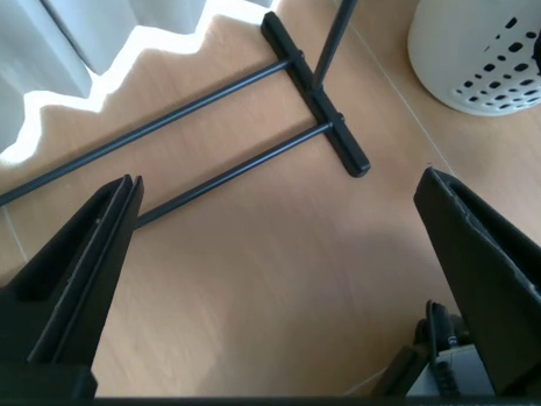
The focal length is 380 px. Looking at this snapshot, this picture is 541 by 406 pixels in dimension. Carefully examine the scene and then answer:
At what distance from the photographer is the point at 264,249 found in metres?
0.75

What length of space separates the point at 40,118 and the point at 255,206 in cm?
48.3

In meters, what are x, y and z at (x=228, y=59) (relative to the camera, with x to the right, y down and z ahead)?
(-0.093, -0.315, 0.831)

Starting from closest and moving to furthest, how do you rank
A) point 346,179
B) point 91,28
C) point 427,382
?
point 427,382, point 91,28, point 346,179

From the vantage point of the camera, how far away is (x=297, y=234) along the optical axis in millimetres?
761

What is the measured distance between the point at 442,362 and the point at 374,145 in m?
0.46

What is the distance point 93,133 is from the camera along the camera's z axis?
30.23 inches

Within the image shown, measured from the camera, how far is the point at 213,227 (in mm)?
749

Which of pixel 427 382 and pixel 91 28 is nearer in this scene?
pixel 427 382

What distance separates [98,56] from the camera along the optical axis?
0.71 m

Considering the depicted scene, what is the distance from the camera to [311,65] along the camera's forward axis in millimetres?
843

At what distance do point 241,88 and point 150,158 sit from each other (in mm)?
243

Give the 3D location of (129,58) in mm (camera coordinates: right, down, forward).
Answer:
(-304, -311, 801)

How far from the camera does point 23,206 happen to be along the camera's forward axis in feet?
2.38

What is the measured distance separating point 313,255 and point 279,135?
25.7cm

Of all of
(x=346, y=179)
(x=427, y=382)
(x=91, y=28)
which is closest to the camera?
(x=427, y=382)

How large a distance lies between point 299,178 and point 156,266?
1.092ft

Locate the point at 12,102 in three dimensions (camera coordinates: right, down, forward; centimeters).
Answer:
(-50.5, -19.6, 71.3)

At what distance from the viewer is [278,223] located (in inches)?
30.00

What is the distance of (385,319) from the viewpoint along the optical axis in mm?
740

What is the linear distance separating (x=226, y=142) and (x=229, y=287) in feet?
0.97

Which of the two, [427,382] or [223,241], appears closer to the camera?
[427,382]

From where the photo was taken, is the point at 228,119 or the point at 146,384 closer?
the point at 146,384
